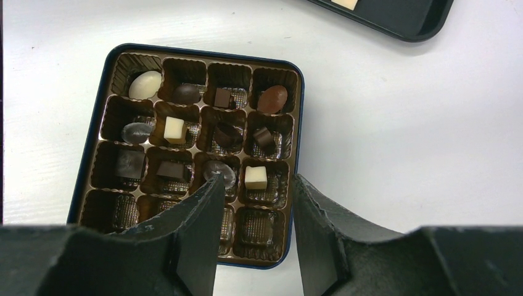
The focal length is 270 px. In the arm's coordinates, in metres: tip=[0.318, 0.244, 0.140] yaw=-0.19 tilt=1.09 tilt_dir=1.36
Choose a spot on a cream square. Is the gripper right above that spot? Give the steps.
Cream square: at (175, 132)
Where the gripper would land: (253, 188)
Offset right in the picture ≈ -0.074 m
Offset up in the picture ≈ 0.052 m
Picture right, in the arm's axes = (cos(yaw), sin(yaw)) = (cos(-0.19), sin(-0.19)) = (0.982, -0.189)
Picture up, in the arm's axes = (-sin(yaw), cos(yaw)) = (0.189, 0.982)
Move = offset right × picture right + offset up × picture up = -0.074 × (0.982, -0.189) + 0.052 × (0.189, 0.982) = (-0.063, 0.065) m
Target = tip + move = (0.318, 0.244) + (-0.063, 0.065) = (0.255, 0.309) m
Length of the move = √((-0.063)² + 0.065²) = 0.091 m
Lined up (within 0.02 m)? 0.091 ≥ 0.02, so no
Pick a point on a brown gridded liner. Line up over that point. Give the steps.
Brown gridded liner: at (122, 200)
Where the gripper would land: (253, 188)
Offset right in the picture ≈ -0.131 m
Offset up in the picture ≈ -0.012 m
Picture right, in the arm's axes = (cos(yaw), sin(yaw)) = (cos(-0.19), sin(-0.19)) = (0.982, -0.189)
Picture up, in the arm's axes = (-sin(yaw), cos(yaw)) = (0.189, 0.982)
Move = offset right × picture right + offset up × picture up = -0.131 × (0.982, -0.189) + (-0.012) × (0.189, 0.982) = (-0.131, 0.013) m
Target = tip + move = (0.318, 0.244) + (-0.131, 0.013) = (0.187, 0.257) m
Length of the move = √((-0.131)² + 0.013²) = 0.132 m
Lined up already (within 0.02 m)? 0.132 ≥ 0.02, so no
